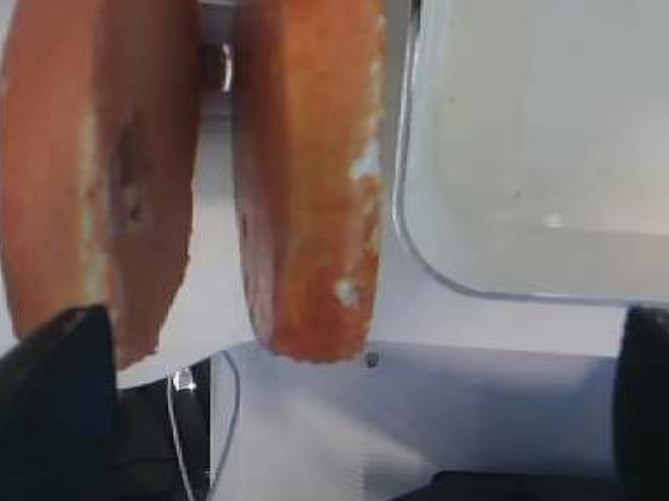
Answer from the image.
Relative to the jaws, the side-to-side position of the white tray at (x=664, y=86) is 8.3 centimetres right.
In the gripper's forward direction, the gap from the tips to the white tray at (x=664, y=86) measures 12.1 centimetres.
